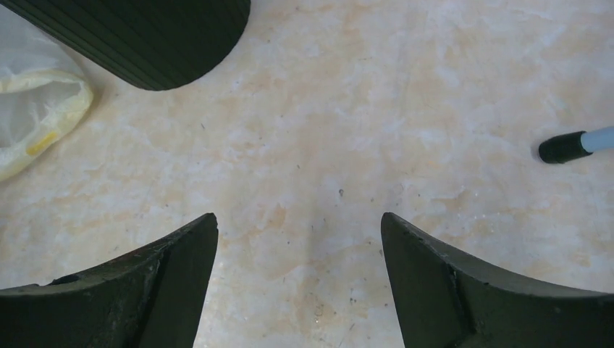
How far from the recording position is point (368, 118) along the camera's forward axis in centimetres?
27.2

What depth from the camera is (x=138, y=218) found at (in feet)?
0.984

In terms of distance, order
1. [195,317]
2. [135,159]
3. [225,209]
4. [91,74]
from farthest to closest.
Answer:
[91,74] → [135,159] → [225,209] → [195,317]

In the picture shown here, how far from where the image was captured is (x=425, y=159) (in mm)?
249

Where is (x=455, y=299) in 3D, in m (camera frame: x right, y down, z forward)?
(0.037, 0.031, 0.077)

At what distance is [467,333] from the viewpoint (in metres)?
0.072

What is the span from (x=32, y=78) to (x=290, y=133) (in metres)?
0.272

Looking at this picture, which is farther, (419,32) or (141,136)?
(141,136)

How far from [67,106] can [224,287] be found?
0.270 metres

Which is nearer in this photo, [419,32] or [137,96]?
[419,32]

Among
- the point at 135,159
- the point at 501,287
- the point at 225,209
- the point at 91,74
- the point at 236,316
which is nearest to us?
the point at 501,287

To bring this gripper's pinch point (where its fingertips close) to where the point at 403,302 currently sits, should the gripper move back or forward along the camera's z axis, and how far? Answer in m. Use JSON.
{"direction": "back", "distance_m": 0.033}

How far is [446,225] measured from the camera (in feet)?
0.758

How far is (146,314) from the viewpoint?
8.1 centimetres

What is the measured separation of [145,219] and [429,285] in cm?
28.0

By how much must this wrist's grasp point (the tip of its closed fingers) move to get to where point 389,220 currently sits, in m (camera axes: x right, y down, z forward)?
(0.041, -0.001, -0.010)

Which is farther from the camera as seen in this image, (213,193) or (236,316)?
(213,193)

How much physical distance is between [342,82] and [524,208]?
0.582ft

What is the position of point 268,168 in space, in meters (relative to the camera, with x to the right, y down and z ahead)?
(-0.035, -0.007, 0.281)

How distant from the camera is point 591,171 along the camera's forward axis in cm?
21.8

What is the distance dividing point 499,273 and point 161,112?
338 mm

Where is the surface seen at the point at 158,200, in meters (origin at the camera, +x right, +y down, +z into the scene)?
(-0.143, 0.023, 0.300)

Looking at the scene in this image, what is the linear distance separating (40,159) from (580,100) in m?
0.530

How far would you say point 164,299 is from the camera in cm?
9.2

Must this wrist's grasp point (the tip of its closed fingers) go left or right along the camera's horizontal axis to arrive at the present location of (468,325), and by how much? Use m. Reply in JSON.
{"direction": "right", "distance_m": 0.041}

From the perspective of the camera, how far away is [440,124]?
0.834 feet

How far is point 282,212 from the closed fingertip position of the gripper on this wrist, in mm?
118
